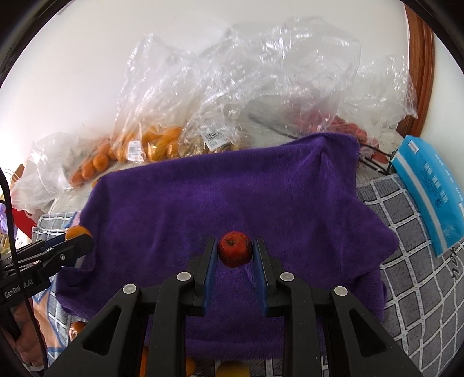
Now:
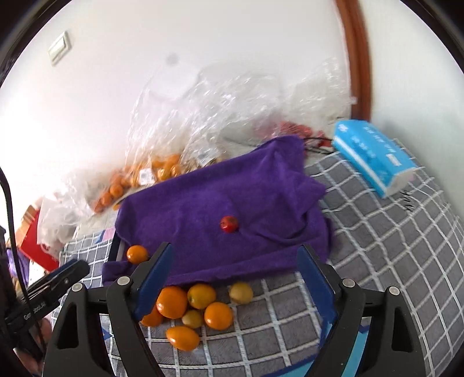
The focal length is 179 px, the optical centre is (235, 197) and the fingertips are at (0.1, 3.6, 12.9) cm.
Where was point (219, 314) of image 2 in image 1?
out of view
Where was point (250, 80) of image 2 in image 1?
[312, 36]
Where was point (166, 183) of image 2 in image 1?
[155, 166]
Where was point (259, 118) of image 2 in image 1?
[308, 97]
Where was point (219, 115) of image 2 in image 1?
[248, 81]
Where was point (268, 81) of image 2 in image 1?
[340, 47]
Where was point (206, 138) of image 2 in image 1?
[222, 110]
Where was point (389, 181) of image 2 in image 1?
[453, 240]
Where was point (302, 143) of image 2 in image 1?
[357, 150]
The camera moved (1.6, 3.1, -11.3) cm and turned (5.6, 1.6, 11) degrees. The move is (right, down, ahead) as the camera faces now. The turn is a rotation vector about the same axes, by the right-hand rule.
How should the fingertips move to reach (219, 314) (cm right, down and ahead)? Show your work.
In image 1: out of view, so can't triangulate
Depth by eye ≈ 16.1 cm
Right of the camera ≈ -1.7 cm
Down from the camera ≈ 12.4 cm
From the fingertips = (right, down, depth) − fingertips = (-1.7, 12.4, 16.1) − (0.1, 3.6, 12.9) = (-1.8, 8.8, 3.2) cm
Is that point where the fingertips would close? no
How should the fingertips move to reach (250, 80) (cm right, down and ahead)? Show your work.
In image 1: (312, 36)
Lens distortion: too large to triangulate
Depth by eye ≈ 23.4 cm
Right of the camera ≈ 2.3 cm
Down from the camera ≈ -18.3 cm
From the fingertips = (right, down, depth) − fingertips = (2.3, -18.3, 23.4) − (0.1, 3.6, 12.9) = (2.2, -21.9, 10.5) cm
Is that point where the fingertips would close? no
